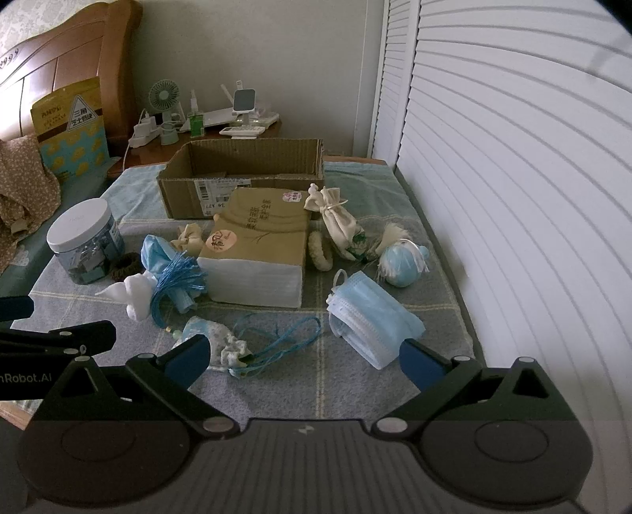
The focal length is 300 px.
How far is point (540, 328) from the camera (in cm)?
17.5
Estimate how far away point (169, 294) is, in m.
0.26
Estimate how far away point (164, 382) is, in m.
0.07
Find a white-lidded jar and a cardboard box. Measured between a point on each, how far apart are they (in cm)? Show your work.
White-lidded jar: at (84, 238), depth ~ 26.6 cm
Cardboard box: at (253, 254), depth ~ 25.2 cm
Offset across the image ~ 21.1 cm
Depth offset = 26.6 - 25.2 = 1.4 cm
Total distance = sqrt(offset across the image**2 + depth offset**2) = sqrt(21.1**2 + 1.4**2) = 21.1 cm
